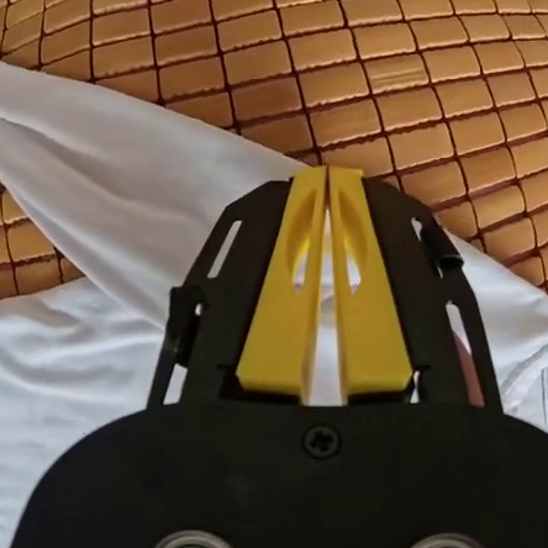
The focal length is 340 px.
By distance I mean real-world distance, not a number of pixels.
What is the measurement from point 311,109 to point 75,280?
0.492ft

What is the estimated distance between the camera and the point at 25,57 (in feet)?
0.508

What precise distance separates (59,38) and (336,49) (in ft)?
0.549

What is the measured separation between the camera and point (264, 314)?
0.076 m

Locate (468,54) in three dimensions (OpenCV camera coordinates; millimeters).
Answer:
(112, -121, 148)

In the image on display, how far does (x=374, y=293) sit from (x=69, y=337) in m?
0.160

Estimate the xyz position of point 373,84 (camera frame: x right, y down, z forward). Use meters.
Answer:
(0.051, -0.097, 0.154)

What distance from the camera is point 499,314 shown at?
0.535 feet

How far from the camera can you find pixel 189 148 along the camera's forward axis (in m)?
0.158

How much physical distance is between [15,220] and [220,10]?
0.546 feet

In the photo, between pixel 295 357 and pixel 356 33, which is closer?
pixel 295 357

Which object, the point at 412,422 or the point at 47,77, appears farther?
the point at 47,77

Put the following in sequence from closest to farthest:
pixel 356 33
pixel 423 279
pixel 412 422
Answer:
pixel 412 422, pixel 423 279, pixel 356 33

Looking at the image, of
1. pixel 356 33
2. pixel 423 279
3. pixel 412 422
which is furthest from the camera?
pixel 356 33

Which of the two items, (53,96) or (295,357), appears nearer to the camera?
(295,357)

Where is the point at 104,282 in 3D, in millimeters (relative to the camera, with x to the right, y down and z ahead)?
(-84, 8, 166)

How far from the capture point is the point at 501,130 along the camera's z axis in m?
0.155

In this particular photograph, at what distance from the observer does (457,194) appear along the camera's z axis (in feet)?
0.528

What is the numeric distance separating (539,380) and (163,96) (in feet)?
0.896

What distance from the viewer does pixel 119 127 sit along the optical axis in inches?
6.18

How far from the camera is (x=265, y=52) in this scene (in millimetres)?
154

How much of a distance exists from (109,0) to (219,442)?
0.739ft

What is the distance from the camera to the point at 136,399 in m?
0.170
